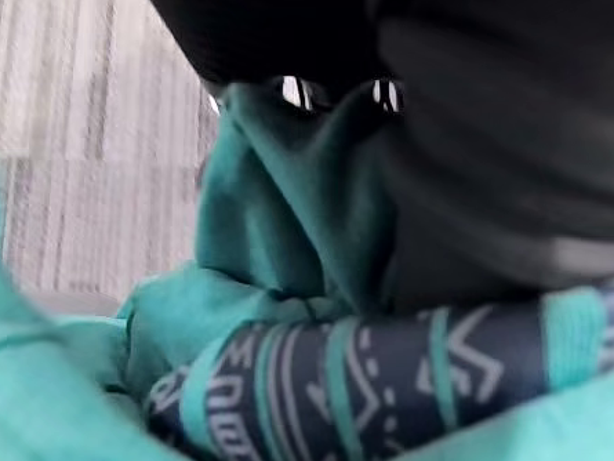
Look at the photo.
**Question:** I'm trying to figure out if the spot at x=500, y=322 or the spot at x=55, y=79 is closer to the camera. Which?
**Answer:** spot at x=500, y=322

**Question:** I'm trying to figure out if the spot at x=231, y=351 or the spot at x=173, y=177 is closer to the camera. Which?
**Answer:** spot at x=231, y=351

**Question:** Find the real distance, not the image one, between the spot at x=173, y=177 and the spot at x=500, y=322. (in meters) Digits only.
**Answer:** 0.693

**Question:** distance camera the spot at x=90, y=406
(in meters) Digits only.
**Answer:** 0.070

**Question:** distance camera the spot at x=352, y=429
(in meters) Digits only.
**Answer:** 0.057

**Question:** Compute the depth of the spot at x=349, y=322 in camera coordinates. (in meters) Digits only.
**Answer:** 0.065

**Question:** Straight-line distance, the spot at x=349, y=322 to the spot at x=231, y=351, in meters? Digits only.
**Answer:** 0.021

